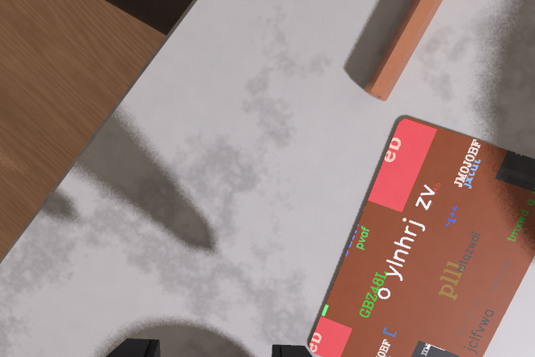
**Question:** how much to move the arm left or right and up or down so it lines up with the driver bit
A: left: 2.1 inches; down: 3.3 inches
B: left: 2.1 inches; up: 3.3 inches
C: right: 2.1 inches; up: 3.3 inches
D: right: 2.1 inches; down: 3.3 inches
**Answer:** C

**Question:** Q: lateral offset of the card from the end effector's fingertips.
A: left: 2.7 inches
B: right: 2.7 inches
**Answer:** B

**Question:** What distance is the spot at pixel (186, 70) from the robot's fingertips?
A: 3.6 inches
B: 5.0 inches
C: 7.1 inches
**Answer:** A

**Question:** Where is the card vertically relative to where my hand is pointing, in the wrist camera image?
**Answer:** up: 0.8 inches

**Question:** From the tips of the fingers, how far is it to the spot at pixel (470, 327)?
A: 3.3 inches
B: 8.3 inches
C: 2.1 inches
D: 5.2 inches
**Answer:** A

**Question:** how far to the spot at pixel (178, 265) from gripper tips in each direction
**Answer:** left: 0.7 inches; up: 0.4 inches; forward: 1.3 inches

